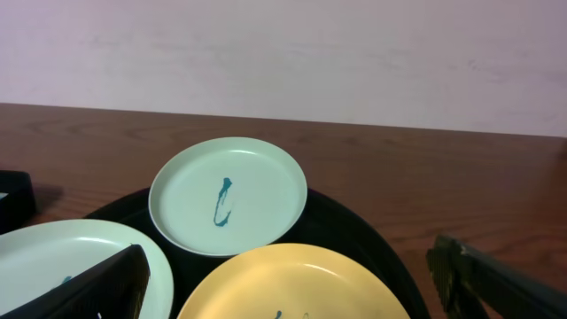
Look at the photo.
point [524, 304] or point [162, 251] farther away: point [162, 251]
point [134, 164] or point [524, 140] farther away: point [524, 140]
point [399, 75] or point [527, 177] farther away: point [399, 75]
